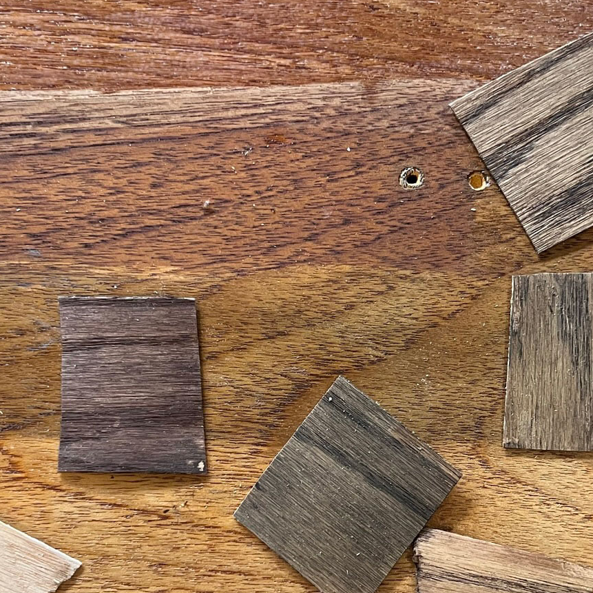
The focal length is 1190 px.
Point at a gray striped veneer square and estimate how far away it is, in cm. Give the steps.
Location: (346, 494)
Edge pixels: (306, 576), (388, 412)
Span in pixels = √((388 − 306)² + (576 − 412)²) = 183 px
True span ≈ 7.6 cm
Depth = focal length × true span ÷ span in pixels = 1190 × 7.6 ÷ 183 = 49.4 cm
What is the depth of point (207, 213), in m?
0.505
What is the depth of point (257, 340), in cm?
50.3
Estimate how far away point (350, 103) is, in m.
0.505
